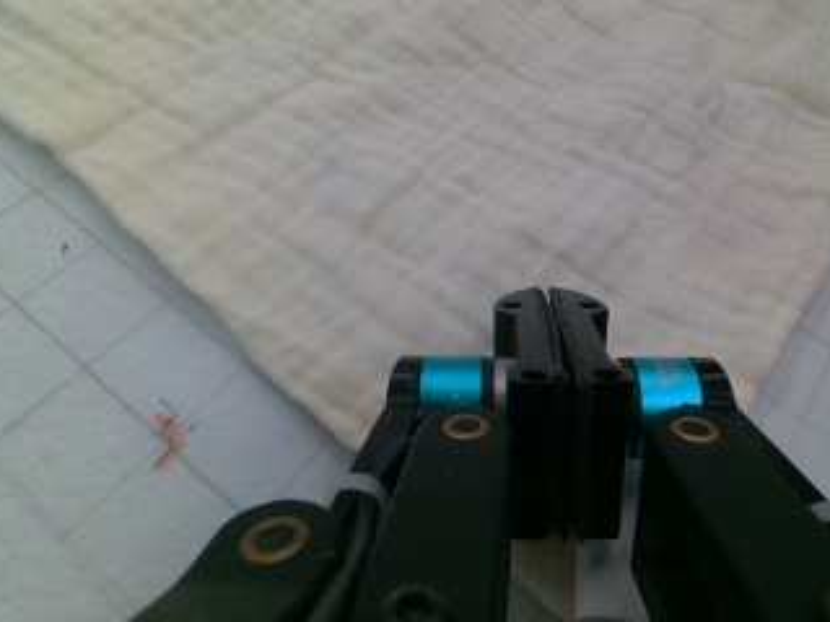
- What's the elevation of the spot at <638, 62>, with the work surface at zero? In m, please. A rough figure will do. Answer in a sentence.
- Its height is 0.00 metres.
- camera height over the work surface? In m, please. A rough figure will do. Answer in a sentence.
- It's 0.11 metres up.
